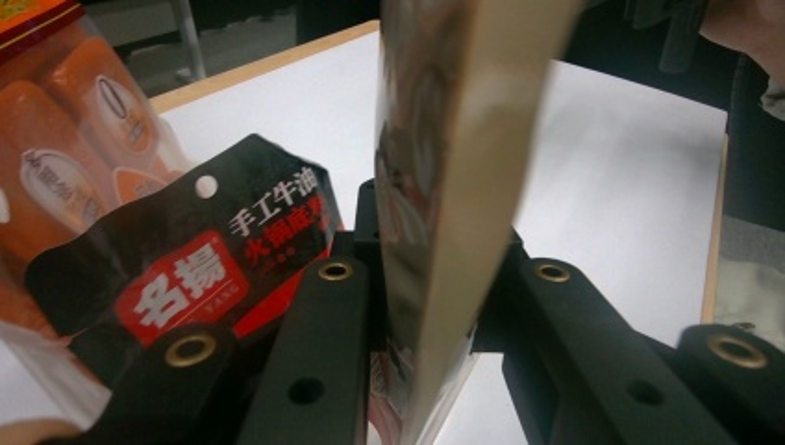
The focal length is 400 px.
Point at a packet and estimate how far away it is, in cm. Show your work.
Pixel: (197, 254)
Opposite edges: (71, 338), (332, 193)
Apparent size = √((332 - 71)² + (338 - 193)²) = 299 px
Actual size ≈ 10.9 cm
Distance from the camera = focal length × actual size / apparent size = 400 × 10.9 / 299 = 14.6 cm
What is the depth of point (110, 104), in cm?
18.0
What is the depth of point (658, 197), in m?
0.384
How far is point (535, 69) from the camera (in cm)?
5.1
